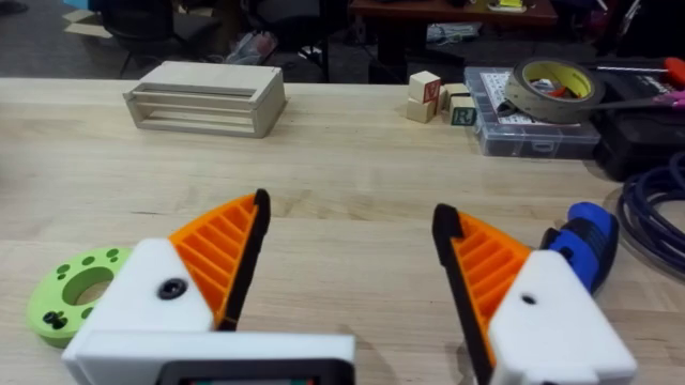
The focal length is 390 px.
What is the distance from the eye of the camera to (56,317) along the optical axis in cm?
29.4

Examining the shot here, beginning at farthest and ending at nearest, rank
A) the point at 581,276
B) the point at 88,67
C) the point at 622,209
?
1. the point at 88,67
2. the point at 622,209
3. the point at 581,276

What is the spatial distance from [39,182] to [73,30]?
9.726 feet

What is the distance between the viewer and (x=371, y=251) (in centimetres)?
36.9

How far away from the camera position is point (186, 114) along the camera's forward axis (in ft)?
1.747

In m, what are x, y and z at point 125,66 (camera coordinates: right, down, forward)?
(-1.597, -0.870, 2.824)

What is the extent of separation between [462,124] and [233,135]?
310 millimetres

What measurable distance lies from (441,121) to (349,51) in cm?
268.6

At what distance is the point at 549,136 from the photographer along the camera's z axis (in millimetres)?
455

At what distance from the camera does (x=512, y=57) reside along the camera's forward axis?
287.5cm

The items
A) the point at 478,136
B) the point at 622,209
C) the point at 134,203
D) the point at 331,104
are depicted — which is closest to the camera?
the point at 622,209

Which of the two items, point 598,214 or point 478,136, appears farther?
point 478,136

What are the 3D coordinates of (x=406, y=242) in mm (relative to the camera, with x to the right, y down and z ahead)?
(57, 53, 377)

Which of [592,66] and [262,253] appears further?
[592,66]

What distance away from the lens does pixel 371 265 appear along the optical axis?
35.6 centimetres

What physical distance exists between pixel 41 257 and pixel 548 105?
1.823ft

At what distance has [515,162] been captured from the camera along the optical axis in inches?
18.62

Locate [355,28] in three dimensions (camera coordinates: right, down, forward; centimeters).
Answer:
(6.9, -124.2, 305.9)

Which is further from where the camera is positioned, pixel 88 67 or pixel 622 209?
pixel 88 67

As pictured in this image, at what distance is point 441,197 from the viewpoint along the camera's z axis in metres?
0.425

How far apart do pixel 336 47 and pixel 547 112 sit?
285.8 cm

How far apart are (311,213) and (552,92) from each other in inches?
13.90

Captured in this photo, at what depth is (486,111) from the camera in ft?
1.626
